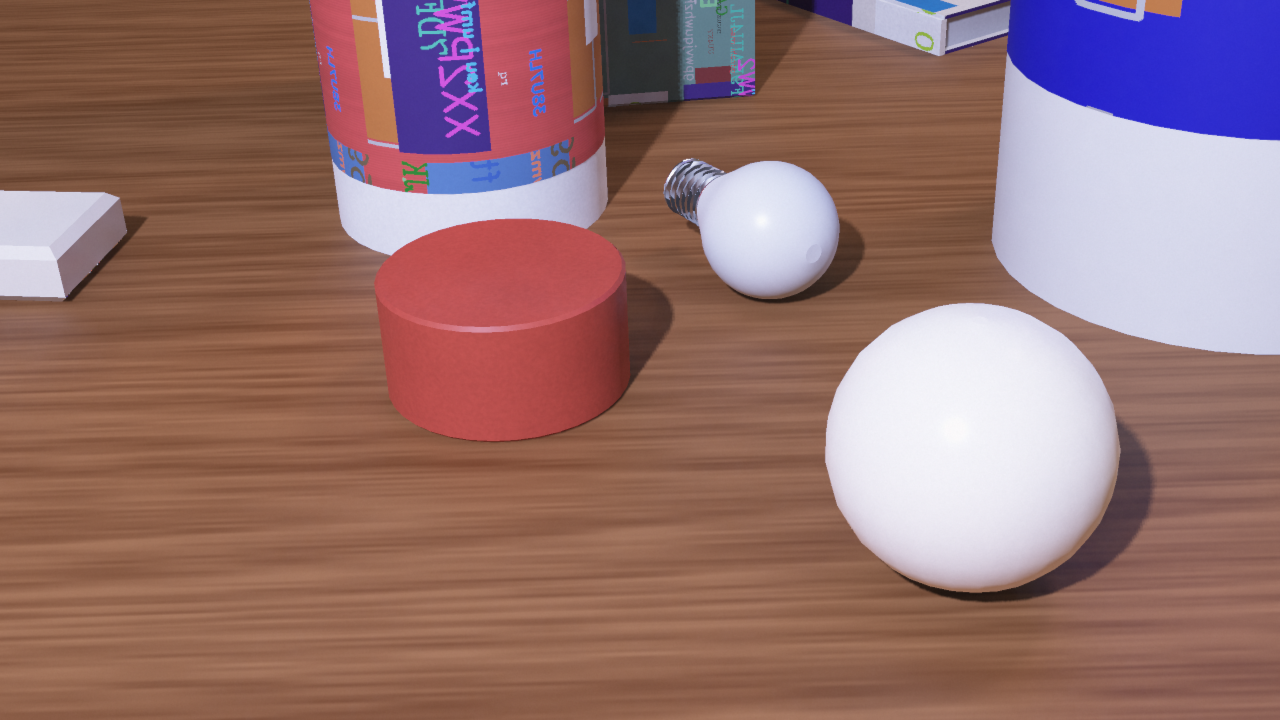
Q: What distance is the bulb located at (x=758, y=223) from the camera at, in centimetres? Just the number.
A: 28.7
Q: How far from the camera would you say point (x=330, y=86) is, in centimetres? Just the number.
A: 31.8
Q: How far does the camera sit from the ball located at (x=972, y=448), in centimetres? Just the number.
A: 20.0
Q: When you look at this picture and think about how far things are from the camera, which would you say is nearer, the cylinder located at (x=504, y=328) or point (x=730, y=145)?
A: cylinder located at (x=504, y=328)
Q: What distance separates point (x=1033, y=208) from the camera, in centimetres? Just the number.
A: 29.6
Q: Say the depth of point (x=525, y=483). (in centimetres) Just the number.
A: 25.2
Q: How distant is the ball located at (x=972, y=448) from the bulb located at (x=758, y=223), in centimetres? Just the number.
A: 9.6
